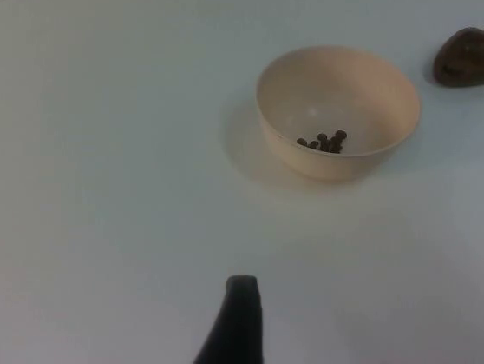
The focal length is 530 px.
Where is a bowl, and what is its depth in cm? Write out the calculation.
Position in the image: (363, 86)
Endpoints: (276, 154), (385, 60)
Span in the image = √((385 − 276)² + (154 − 60)²) = 144 px
True span ≈ 13.9 cm
Distance from the camera = focal length × true span / span in the image = 530 × 13.9 / 144 = 51.2 cm
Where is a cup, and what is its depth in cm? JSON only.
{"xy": [461, 56], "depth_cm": 59.9}
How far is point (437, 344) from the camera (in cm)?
40.2
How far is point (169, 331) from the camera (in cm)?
40.6
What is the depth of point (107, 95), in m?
0.578
